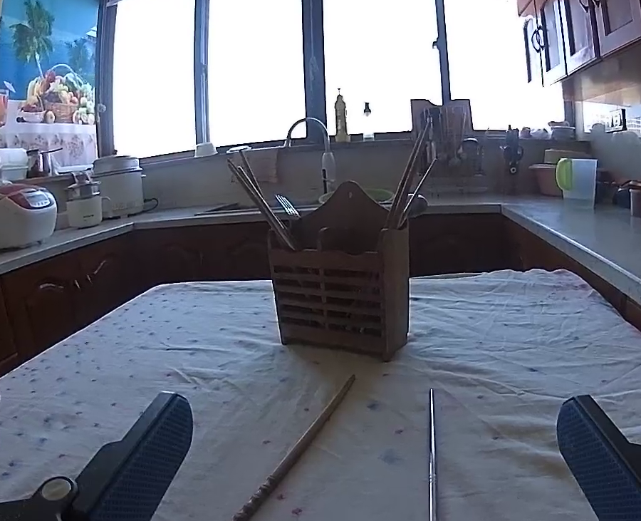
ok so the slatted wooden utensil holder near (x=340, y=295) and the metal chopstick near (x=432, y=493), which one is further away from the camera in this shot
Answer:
The slatted wooden utensil holder.
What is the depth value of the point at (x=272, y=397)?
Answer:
Approximately 39.7 centimeters.
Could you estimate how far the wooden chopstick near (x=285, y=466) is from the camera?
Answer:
Approximately 29.0 centimeters.
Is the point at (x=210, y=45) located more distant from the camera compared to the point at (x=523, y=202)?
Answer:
Yes.
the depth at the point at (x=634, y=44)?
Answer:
Approximately 78.6 centimeters.
